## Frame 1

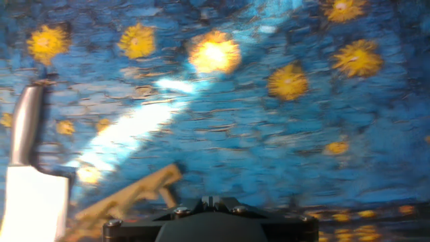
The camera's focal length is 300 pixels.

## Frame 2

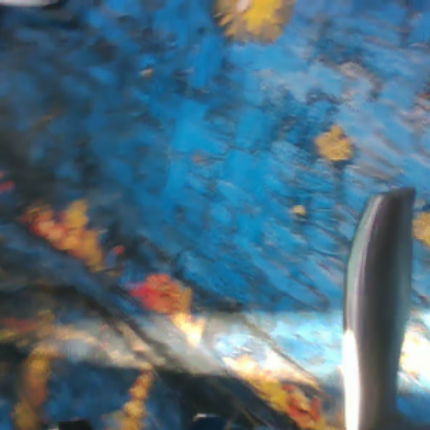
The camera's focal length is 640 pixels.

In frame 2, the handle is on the right.
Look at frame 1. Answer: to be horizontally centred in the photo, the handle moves right.
